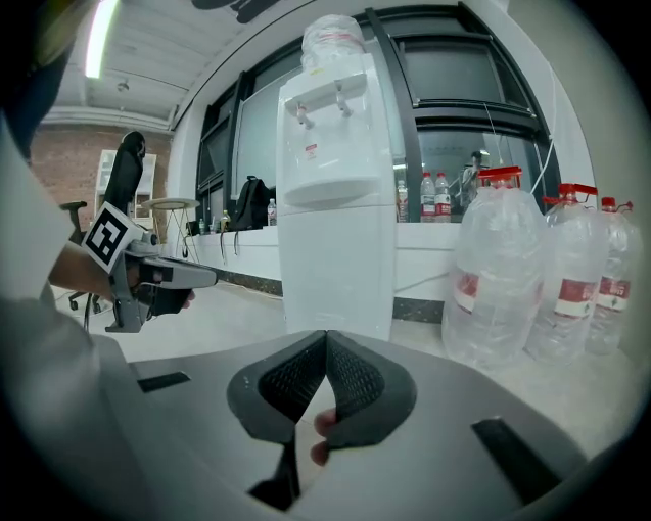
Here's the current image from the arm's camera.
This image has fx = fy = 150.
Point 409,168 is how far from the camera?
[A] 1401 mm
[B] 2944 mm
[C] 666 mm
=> C
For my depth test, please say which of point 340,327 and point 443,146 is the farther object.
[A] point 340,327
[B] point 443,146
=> B
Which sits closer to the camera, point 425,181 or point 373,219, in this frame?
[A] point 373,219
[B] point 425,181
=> A
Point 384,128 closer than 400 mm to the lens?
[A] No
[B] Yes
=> B
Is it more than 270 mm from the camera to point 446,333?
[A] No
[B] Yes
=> B
